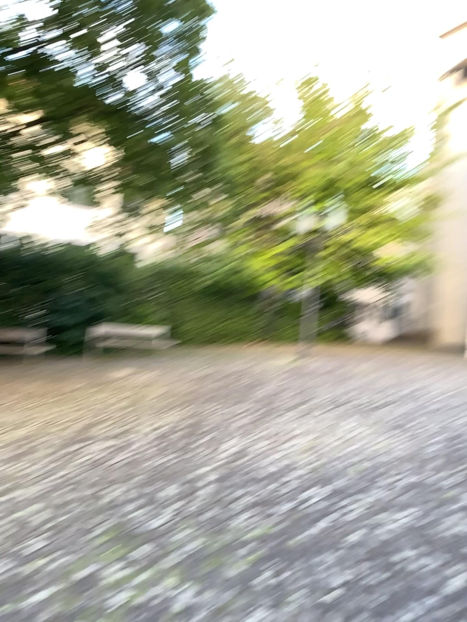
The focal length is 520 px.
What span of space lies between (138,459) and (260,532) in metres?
1.65

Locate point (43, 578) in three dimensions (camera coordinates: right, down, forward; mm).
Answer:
(-903, 1313, 2471)

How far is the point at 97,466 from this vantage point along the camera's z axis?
13.6 ft

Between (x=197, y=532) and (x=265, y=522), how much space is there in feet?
1.39

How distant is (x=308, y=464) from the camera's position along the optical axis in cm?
427

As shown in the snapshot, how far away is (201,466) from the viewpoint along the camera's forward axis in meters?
4.18

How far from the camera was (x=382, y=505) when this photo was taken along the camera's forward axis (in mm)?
3416

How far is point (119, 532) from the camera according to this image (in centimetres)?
297

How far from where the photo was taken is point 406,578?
250 centimetres

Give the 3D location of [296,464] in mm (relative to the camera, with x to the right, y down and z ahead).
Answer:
(530, 1322, 4266)

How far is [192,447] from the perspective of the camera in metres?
4.72

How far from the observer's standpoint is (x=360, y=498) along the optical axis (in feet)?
11.6

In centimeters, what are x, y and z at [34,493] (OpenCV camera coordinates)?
(-137, 130, 355)

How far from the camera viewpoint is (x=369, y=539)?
2.91 meters
